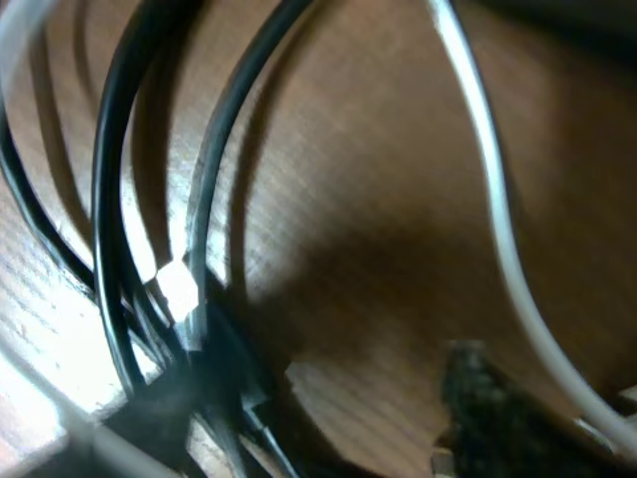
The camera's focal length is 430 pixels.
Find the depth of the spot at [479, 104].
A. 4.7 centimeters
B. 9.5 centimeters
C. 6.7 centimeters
B
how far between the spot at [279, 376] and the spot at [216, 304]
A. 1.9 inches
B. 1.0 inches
B
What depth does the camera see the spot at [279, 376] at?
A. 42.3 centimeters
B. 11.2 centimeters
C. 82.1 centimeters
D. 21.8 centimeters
B
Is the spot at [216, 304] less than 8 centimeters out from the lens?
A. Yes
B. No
B
